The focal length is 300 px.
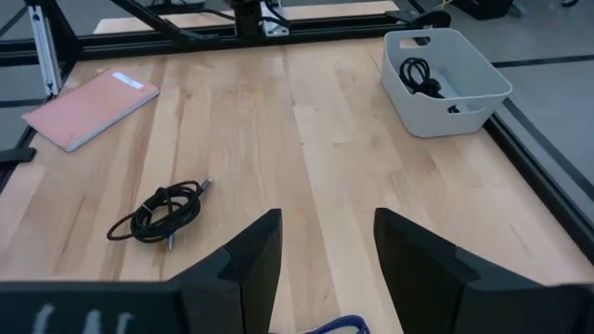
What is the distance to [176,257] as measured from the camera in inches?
13.42

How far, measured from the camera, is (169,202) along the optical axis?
1.173 ft

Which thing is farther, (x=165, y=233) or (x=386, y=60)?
(x=386, y=60)

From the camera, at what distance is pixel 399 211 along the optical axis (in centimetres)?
38.1

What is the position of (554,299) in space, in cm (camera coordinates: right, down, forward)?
(3.3, 1.7, 3.9)

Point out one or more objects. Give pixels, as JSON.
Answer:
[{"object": "purple-blue cable", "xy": [351, 321]}]

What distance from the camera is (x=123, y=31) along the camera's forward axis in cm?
65.5

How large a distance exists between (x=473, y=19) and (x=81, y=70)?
288.6 cm

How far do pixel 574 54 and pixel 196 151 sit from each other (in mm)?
2862

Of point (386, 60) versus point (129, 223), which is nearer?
point (129, 223)

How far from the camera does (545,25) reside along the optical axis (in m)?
2.417

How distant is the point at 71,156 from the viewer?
0.435 metres

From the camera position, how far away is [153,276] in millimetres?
327

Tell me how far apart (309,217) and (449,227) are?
0.567ft

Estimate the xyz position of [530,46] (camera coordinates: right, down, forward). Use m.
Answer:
(1.726, -0.904, 2.214)

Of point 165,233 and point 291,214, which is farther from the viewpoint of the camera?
point 291,214

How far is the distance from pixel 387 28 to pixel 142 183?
570 millimetres

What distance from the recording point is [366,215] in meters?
0.377
